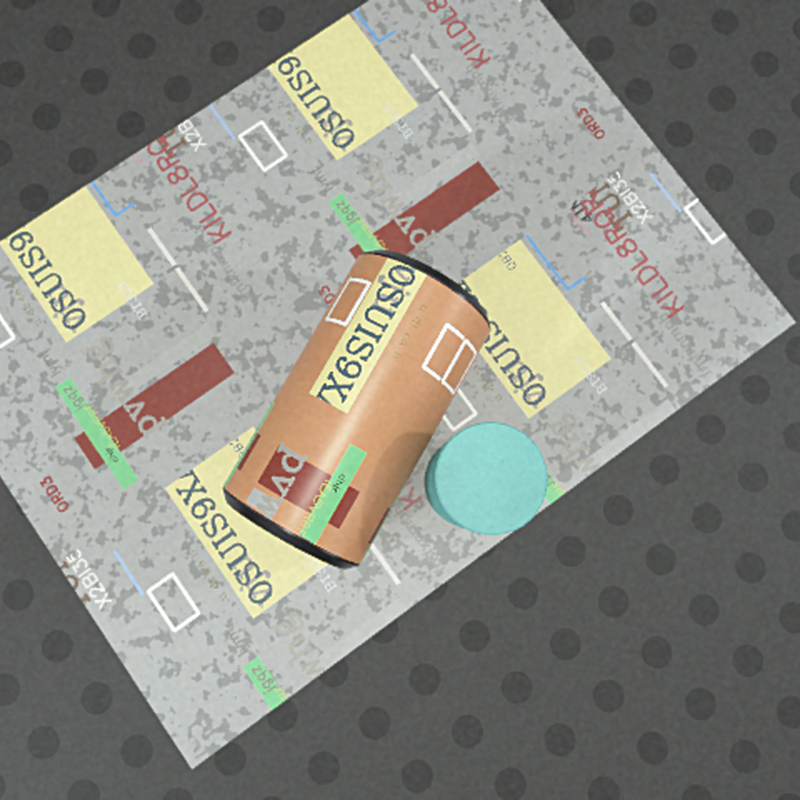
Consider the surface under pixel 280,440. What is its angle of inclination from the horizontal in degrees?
34
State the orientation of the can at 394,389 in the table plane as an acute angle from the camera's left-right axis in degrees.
61
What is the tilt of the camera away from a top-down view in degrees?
7
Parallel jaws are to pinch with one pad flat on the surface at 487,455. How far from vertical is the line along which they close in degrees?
0
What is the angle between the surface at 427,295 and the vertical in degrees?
83
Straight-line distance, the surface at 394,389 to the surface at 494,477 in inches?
2
